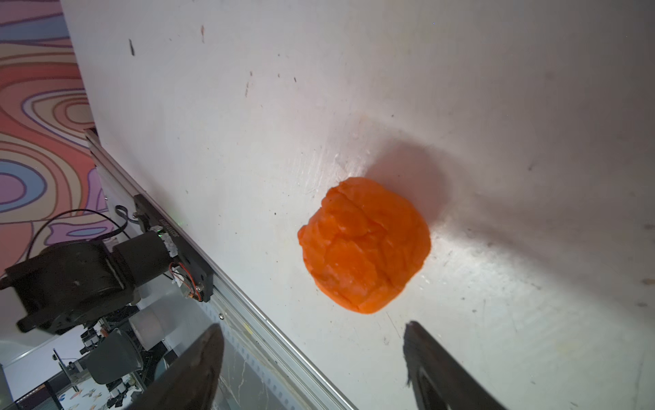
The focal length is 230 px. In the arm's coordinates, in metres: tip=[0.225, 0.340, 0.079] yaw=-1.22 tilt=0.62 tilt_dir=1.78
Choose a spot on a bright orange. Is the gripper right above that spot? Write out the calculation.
Bright orange: at (365, 238)
Spot straight below the gripper: (380, 254)
Offset right in the picture ≈ 0.009 m, ignoring height (the point only appears left of the landing spot because of the viewpoint)
Offset up in the picture ≈ 0.036 m
Picture right, in the arm's axes = (cos(yaw), sin(yaw)) = (cos(-1.22), sin(-1.22)) = (0.344, -0.939)
Picture up, in the arm's axes = (-sin(yaw), cos(yaw)) = (0.939, 0.344)
Move = offset right × picture right + offset up × picture up = 0.009 × (0.344, -0.939) + 0.036 × (0.939, 0.344) = (0.037, 0.004) m
Target = tip + move = (0.225, 0.340) + (0.037, 0.004) = (0.262, 0.344) m
Length of the move = √(0.037² + 0.004²) = 0.037 m
Lined up (within 0.02 m)? 0.037 ≥ 0.02, so no
